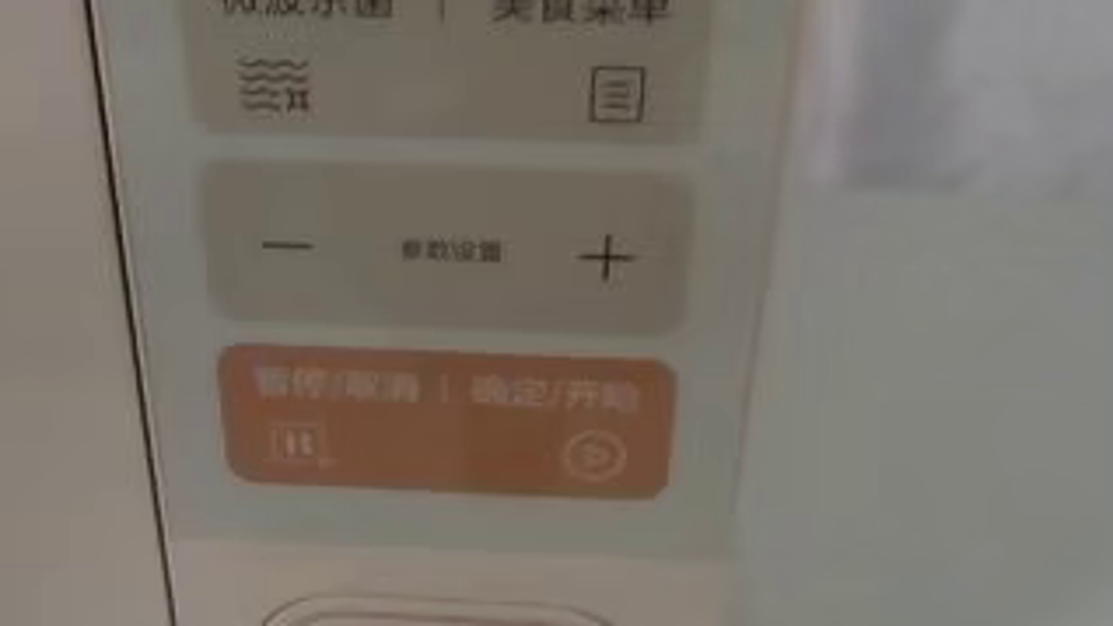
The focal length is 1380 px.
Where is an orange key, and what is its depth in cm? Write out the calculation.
Pixel: (449, 417)
Edge pixels: (223, 414), (674, 432)
Apparent span = sqrt((674 - 223)^2 + (432 - 414)^2) = 451 px
Physical span: about 5.8 cm
Distance = focal length * physical span / apparent span = 1380 * 5.8 / 451 = 17.7 cm
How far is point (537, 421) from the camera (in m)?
0.177
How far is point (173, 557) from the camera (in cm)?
19.4
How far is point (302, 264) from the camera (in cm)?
16.7
